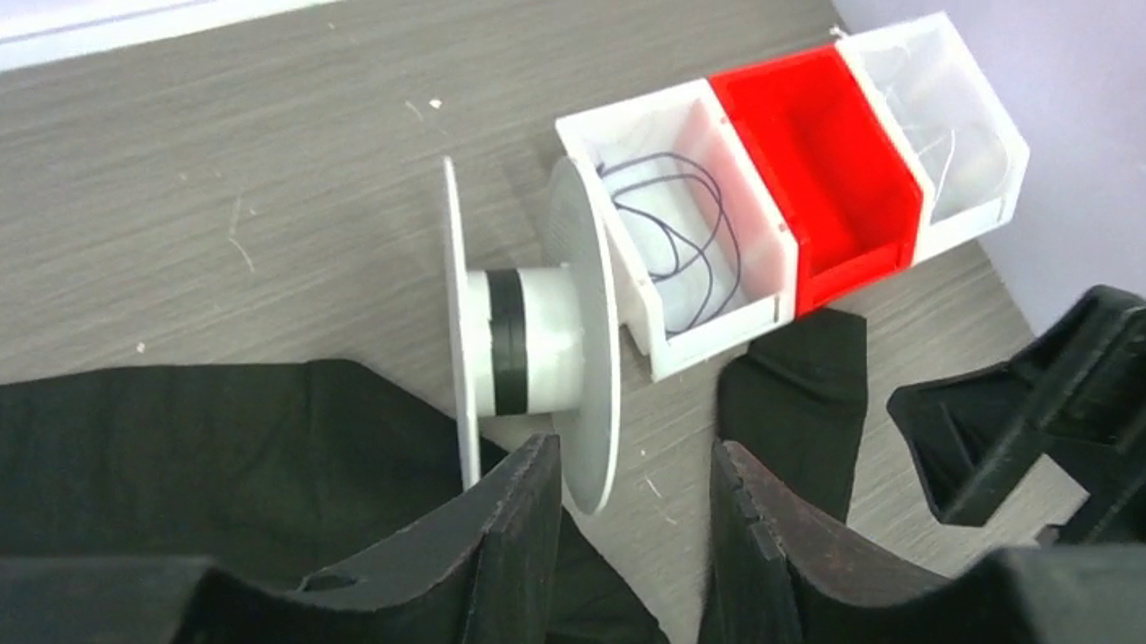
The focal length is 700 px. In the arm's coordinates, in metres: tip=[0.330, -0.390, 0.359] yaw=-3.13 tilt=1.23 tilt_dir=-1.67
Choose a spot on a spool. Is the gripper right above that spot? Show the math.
Spool: pixel (510, 341)
Where the gripper would land: (497, 561)
Gap right in the picture ~ -0.012 m
Gap up in the picture ~ 0.097 m
Picture right, in the arm's axes = (cos(yaw), sin(yaw)) = (cos(-3.13), sin(-3.13)) = (-1.000, -0.012)
Picture up, in the arm's axes = (-sin(yaw), cos(yaw)) = (0.012, -1.000)
Move = gap right * picture right + gap up * picture up = -0.012 * (-1.000, -0.012) + 0.097 * (0.012, -1.000) = (0.013, -0.097) m
Target = tip + move = (0.330, -0.390) + (0.013, -0.097) = (0.343, -0.487) m
Distance to move = sqrt(0.013**2 + (-0.097)**2) = 0.098 m
Lined up (within 0.02 m)? 0.098 >= 0.02, so no
